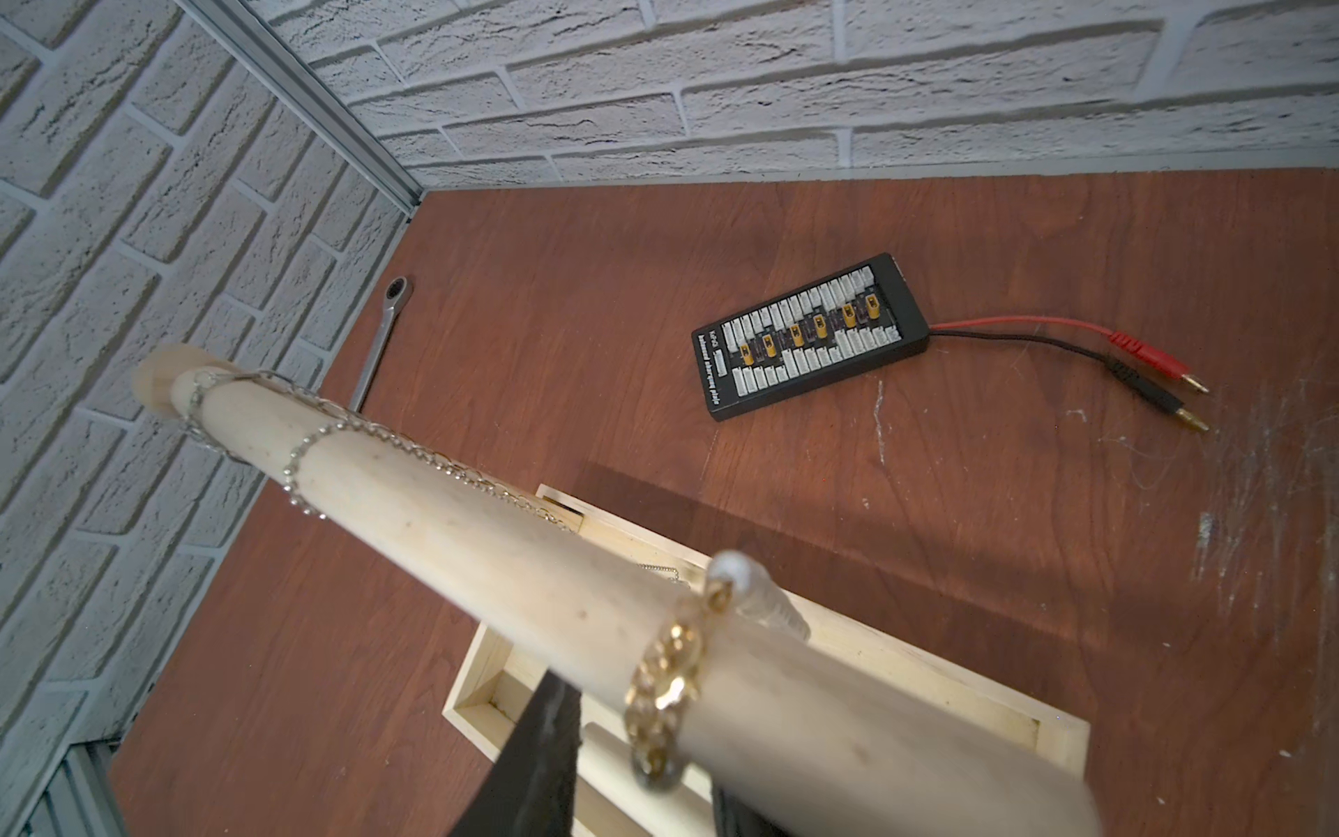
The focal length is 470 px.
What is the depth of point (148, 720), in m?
0.467
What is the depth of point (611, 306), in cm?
42.0
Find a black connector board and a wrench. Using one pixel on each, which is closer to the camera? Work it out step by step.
Black connector board: at (848, 323), depth ~ 30.9 cm
Wrench: at (397, 291), depth ~ 56.3 cm
Comparison: 30.9 < 56.3
Closer: black connector board
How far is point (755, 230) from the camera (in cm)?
38.8
